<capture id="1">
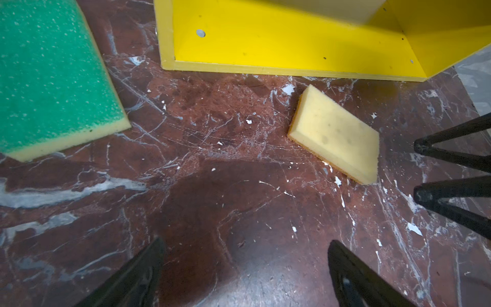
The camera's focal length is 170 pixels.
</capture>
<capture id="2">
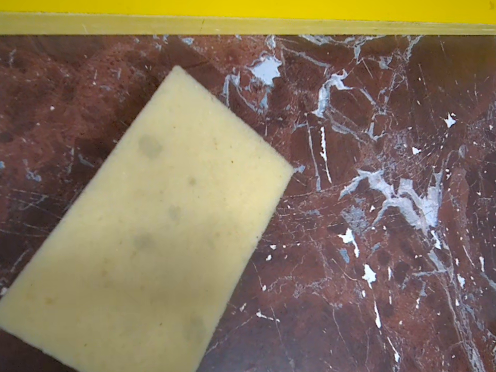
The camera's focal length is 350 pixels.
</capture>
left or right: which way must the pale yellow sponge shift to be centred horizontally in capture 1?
left
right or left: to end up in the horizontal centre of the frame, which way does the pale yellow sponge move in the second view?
right
